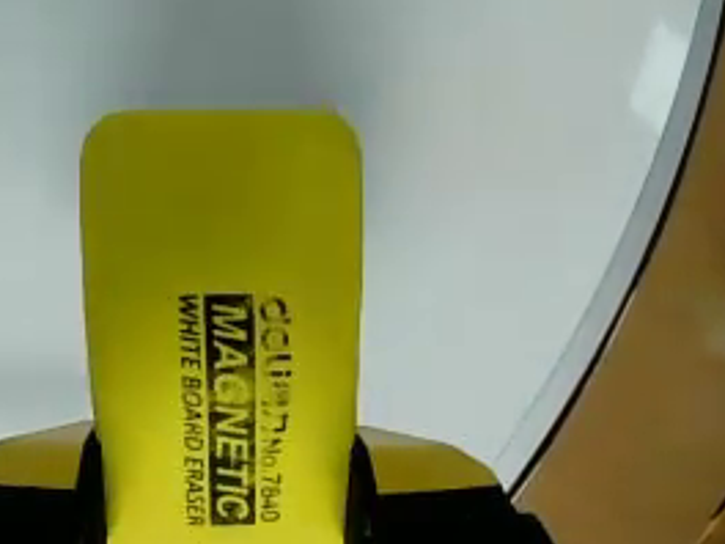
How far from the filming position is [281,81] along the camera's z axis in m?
0.20

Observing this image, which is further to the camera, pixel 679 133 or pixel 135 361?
pixel 679 133

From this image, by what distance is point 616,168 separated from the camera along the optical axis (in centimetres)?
25.0

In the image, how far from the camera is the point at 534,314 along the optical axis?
9.61 inches

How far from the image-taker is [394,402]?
9.07 inches

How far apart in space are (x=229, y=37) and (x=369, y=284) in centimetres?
10.7

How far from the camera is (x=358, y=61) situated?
21.1 centimetres

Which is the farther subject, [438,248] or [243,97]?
[438,248]

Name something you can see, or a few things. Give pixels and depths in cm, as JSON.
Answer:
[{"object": "eraser", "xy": [221, 366], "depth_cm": 8.9}]

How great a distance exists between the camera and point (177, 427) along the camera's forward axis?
88mm

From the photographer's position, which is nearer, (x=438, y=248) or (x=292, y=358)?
(x=292, y=358)

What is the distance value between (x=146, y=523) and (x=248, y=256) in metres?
0.05

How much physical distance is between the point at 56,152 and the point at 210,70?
65mm

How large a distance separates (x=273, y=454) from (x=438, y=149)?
0.16 meters

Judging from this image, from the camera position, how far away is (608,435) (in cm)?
27.4

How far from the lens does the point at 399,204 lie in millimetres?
221

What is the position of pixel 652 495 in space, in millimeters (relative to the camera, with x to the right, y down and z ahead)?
(176, 134, 293)

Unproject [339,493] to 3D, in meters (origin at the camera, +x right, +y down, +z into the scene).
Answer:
(-0.002, 0.039, 0.097)
